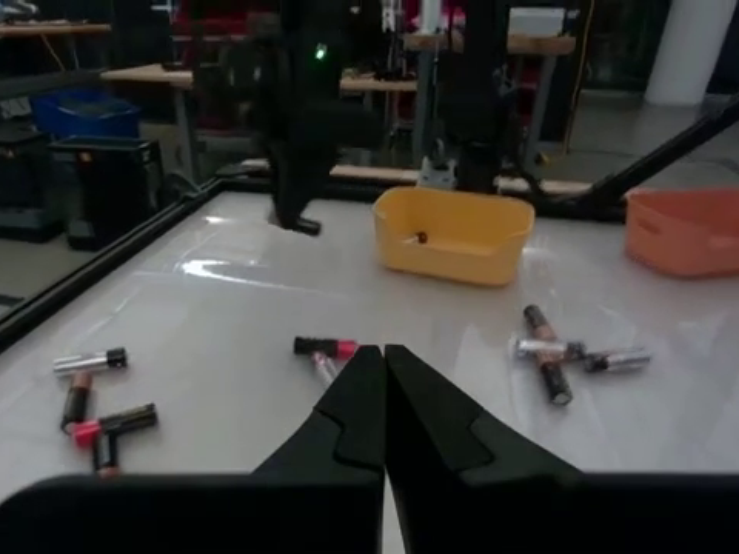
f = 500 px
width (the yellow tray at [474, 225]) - 142mm.
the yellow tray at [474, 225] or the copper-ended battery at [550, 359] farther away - The yellow tray.
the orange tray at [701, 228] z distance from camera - 469mm.
